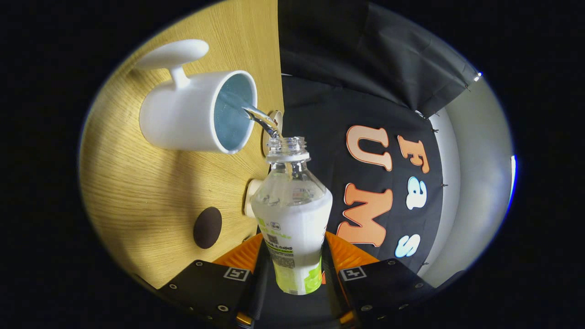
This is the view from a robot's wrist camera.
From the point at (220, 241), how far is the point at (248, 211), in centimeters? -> Just about 13.0 centimetres.
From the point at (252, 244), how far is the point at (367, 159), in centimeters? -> Just about 73.2 centimetres.
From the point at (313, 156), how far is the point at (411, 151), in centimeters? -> Just about 70.0 centimetres.
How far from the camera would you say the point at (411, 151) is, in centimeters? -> The point at (411, 151) sits about 78.3 centimetres away.
